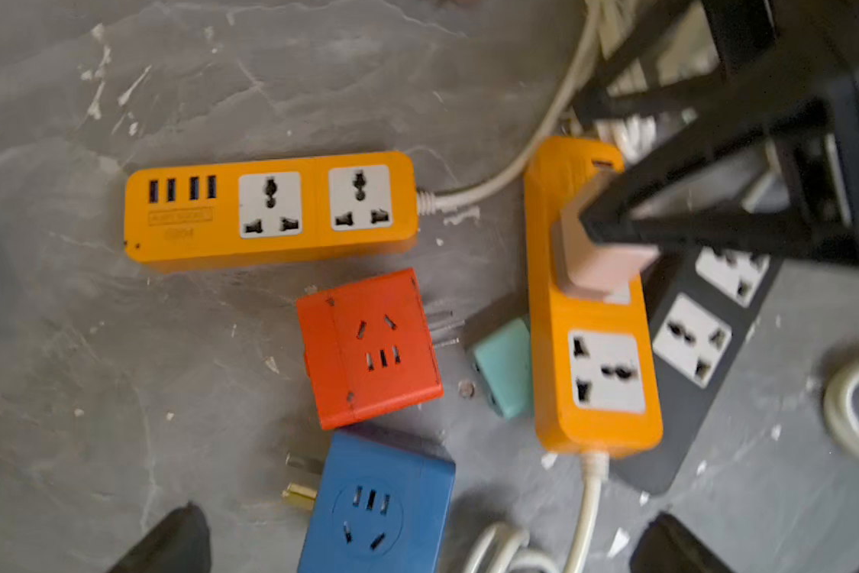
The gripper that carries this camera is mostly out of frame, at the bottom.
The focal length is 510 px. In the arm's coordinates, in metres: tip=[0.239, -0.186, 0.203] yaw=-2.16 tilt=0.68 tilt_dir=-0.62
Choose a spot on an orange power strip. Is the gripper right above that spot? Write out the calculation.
Orange power strip: pixel (552, 379)
Going straight down, the gripper lands at: (406, 425)
Gap right in the picture: about 0.062 m
Gap up in the picture: about 0.024 m
Picture right, in the arm's axes = (cos(yaw), sin(yaw)) = (cos(-2.16), sin(-2.16)) = (-0.556, -0.831)
Picture up, in the arm's axes = (-sin(yaw), cos(yaw)) = (0.831, -0.556)
Move = gap right * picture right + gap up * picture up = 0.062 * (-0.556, -0.831) + 0.024 * (0.831, -0.556) = (-0.015, -0.065) m
Target = tip + move = (0.239, -0.186) + (-0.015, -0.065) = (0.224, -0.251) m
Length of the move = sqrt((-0.015)^2 + (-0.065)^2) = 0.067 m
Lined up (within 0.02 m)? 0.067 >= 0.02, so no
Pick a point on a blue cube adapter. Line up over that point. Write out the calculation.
Blue cube adapter: pixel (378, 520)
Going straight down, the gripper lands at: (406, 425)
Gap right in the picture: about -0.013 m
Gap up in the picture: about -0.031 m
Picture right, in the arm's axes = (cos(yaw), sin(yaw)) = (cos(-2.16), sin(-2.16)) = (-0.556, -0.831)
Picture up, in the arm's axes = (-sin(yaw), cos(yaw)) = (0.831, -0.556)
Move = gap right * picture right + gap up * picture up = -0.013 * (-0.556, -0.831) + (-0.031) * (0.831, -0.556) = (-0.019, 0.028) m
Target = tip + move = (0.239, -0.186) + (-0.019, 0.028) = (0.220, -0.158) m
Length of the move = sqrt((-0.019)^2 + 0.028^2) = 0.034 m
Lined up before the move (within 0.02 m)? 0.034 >= 0.02, so no
